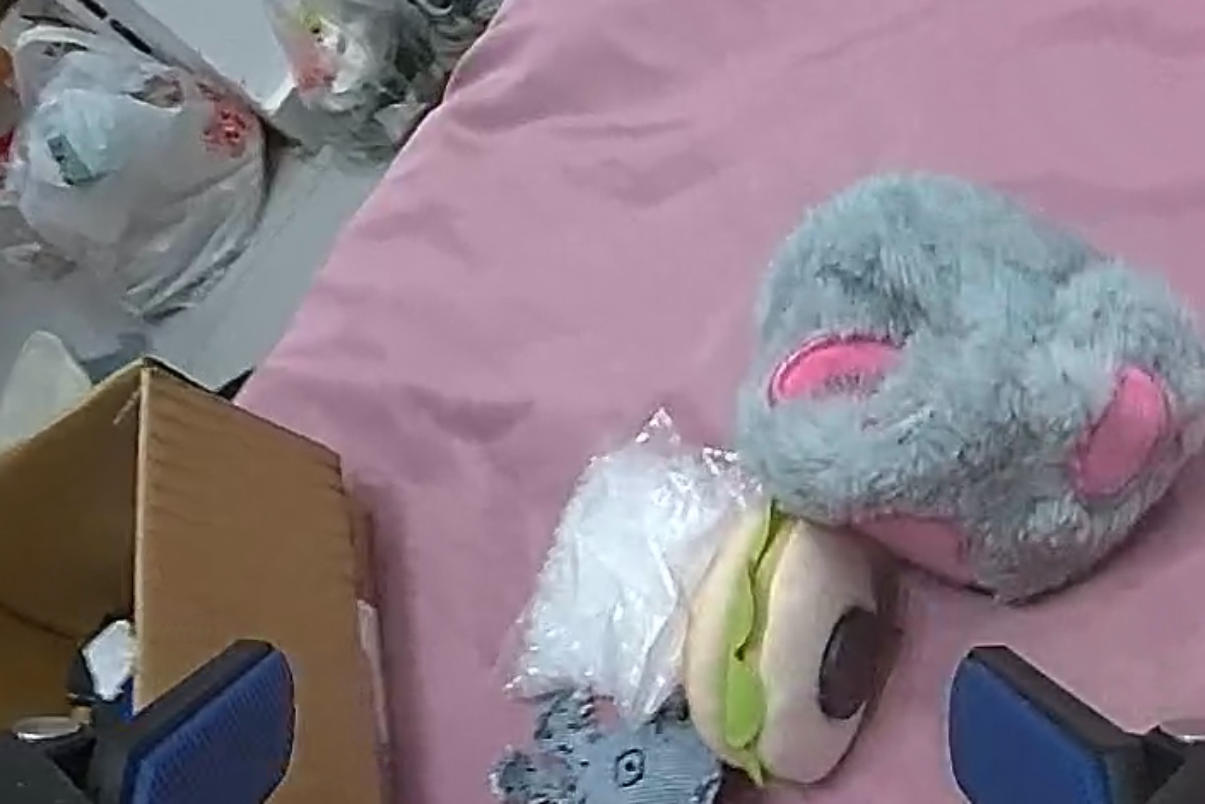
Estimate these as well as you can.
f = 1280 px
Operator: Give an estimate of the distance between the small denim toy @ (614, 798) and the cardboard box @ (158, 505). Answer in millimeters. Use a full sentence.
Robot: Going straight from the small denim toy @ (614, 798) to the cardboard box @ (158, 505) covers 133 mm.
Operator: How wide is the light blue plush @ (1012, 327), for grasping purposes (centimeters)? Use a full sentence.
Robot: The real-world width of the light blue plush @ (1012, 327) is close to 6.0 cm.
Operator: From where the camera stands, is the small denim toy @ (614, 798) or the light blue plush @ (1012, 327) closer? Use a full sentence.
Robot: Weighing the small denim toy @ (614, 798) against the light blue plush @ (1012, 327) for camera distance, the nearer is the light blue plush.
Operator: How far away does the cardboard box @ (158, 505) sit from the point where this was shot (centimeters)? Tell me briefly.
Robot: The cardboard box @ (158, 505) sits 30.4 cm from the camera.
